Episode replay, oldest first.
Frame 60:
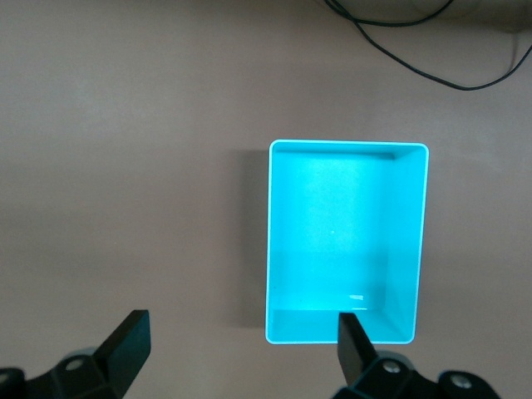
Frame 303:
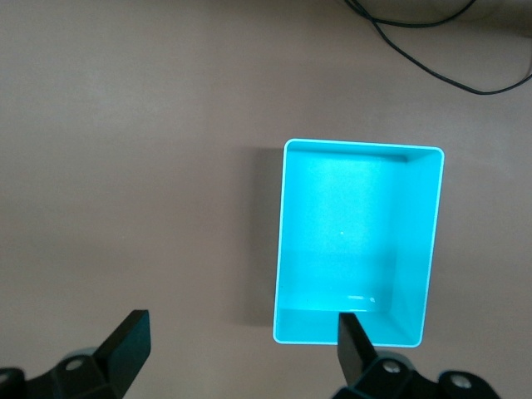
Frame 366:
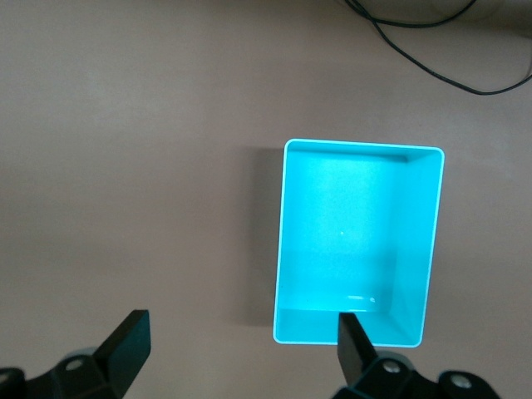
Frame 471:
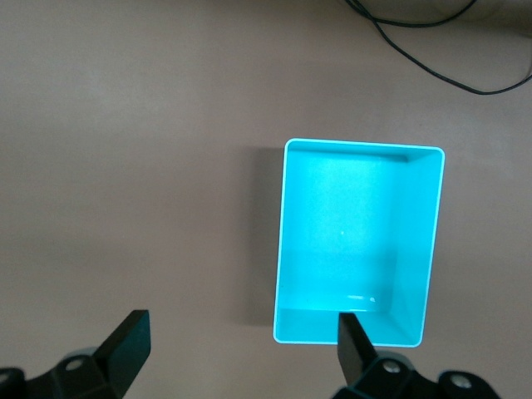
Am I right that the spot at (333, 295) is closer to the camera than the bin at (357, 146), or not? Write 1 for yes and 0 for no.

0

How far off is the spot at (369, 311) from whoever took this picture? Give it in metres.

0.611 m

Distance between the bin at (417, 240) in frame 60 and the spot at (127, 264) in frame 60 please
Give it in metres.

0.502 m

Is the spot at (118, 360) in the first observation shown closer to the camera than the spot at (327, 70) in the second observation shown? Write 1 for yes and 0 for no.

1

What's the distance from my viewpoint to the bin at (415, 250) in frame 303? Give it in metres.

0.528 m

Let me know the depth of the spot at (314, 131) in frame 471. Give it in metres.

0.569 m

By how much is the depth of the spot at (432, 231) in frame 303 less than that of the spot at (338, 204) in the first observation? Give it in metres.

0.105 m

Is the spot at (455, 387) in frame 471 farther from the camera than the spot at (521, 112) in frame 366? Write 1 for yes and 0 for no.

0

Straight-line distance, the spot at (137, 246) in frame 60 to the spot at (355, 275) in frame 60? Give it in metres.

0.408 m

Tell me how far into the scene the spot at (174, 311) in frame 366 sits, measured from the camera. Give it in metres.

0.603 m

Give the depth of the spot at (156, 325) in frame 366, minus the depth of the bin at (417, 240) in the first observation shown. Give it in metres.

0.113 m

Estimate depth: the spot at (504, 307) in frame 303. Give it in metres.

0.622 m

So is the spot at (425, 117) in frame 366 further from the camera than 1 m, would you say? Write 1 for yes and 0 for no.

0

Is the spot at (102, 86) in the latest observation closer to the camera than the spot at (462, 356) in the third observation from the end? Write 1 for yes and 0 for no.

1

